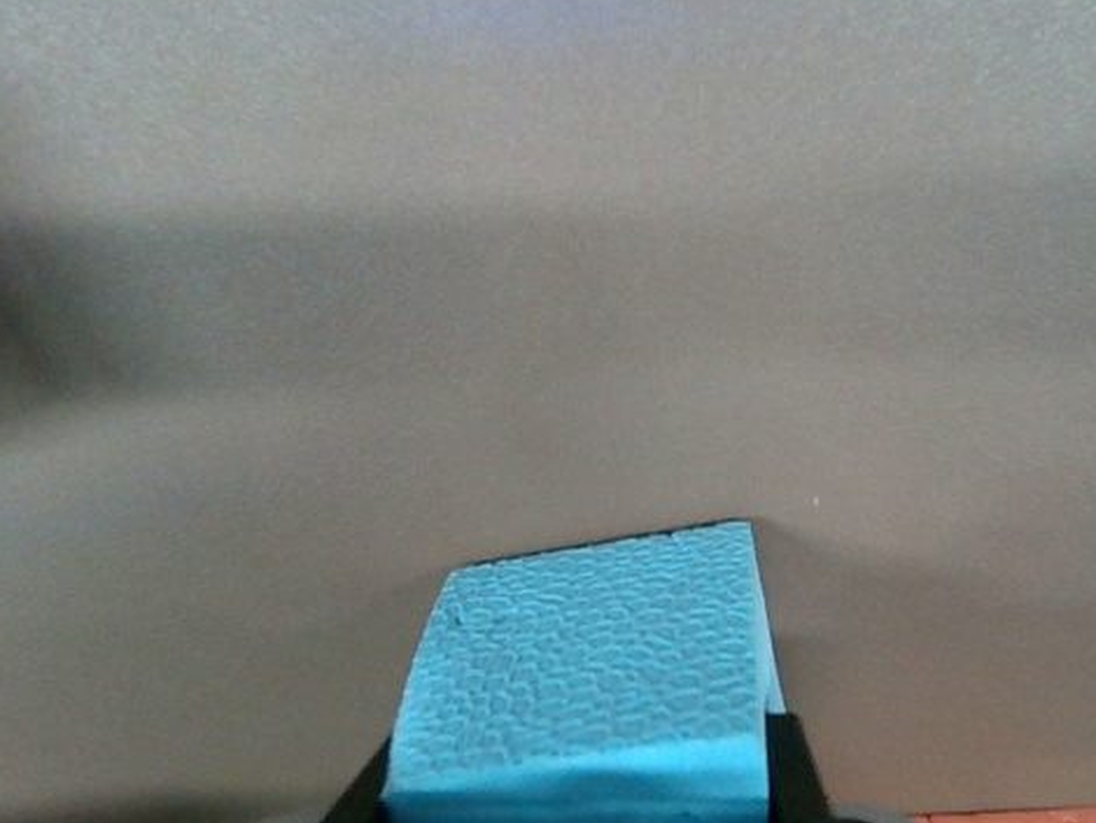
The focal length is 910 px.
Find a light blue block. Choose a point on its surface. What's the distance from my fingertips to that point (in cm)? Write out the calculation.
Where the fingertips would meet: at (599, 751), depth ≈ 16.4 cm
Light blue block: at (577, 786), depth ≈ 12.1 cm
Ahead = object depth - fingertip depth = 12.1 - 16.4 = -4.3 cm
Right of the fingertips ≈ 0.0 cm
Down from the fingertips ≈ -1.1 cm
Total distance = sqrt(ahead^2 + right^2 + down^2) = sqrt((-4.3)^2 + 0.0^2 + (-1.1)^2) = 4.4 cm
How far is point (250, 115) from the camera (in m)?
0.152
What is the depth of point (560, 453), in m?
0.171
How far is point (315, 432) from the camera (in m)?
0.172
